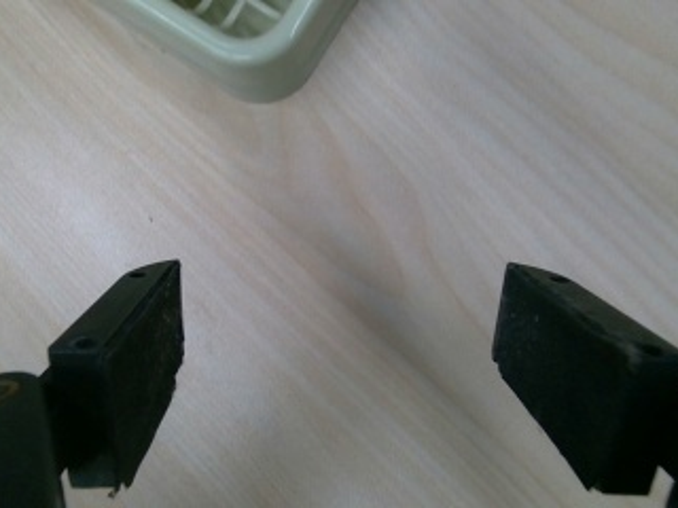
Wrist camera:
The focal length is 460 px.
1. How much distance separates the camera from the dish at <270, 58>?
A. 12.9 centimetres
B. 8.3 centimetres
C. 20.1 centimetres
A
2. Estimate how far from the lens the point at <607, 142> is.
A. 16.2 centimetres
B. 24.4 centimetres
A
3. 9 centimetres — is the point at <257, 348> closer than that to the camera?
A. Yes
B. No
B
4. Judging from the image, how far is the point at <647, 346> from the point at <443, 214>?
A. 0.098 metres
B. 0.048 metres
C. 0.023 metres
A
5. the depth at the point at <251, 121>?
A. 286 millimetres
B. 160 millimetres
B
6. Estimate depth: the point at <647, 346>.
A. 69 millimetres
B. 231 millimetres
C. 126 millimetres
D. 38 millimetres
A
